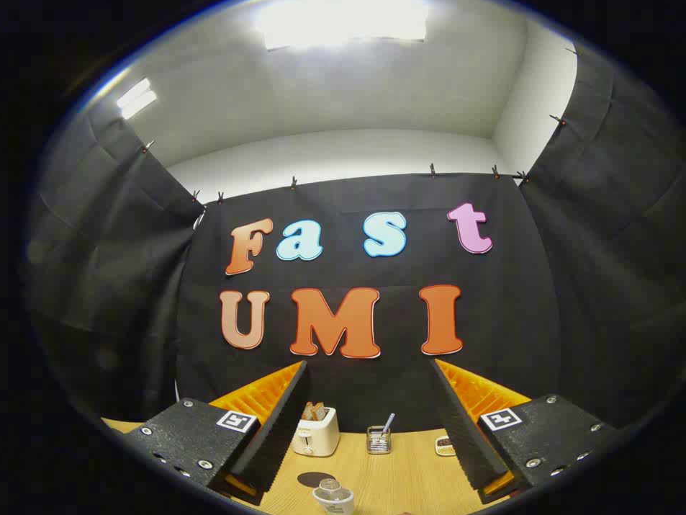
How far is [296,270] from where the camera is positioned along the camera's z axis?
999 mm

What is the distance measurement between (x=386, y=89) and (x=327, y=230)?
1.771 m

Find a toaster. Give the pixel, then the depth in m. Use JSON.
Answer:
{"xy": [315, 431], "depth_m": 0.462}

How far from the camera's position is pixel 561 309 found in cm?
61.8

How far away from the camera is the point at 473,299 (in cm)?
76.9

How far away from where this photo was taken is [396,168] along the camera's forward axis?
67.60 inches

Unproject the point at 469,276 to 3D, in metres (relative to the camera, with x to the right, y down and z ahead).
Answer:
(0.486, 0.084, 0.815)

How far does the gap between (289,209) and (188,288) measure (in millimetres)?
775

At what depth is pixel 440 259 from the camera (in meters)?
0.872

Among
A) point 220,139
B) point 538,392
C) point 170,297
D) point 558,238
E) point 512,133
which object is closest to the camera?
point 538,392

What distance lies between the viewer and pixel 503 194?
0.987m

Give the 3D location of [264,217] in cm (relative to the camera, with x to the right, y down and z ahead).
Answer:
(-43.9, -25.2, 124.8)

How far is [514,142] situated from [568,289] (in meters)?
1.693

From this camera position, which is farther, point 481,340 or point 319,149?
point 319,149

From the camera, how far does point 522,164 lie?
138.9 centimetres

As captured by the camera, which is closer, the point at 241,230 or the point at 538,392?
the point at 538,392

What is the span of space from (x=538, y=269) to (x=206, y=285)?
63.25 inches

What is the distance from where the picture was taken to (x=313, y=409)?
2.034 feet

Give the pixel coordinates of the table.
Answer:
[408,473]

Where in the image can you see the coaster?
(315,479)
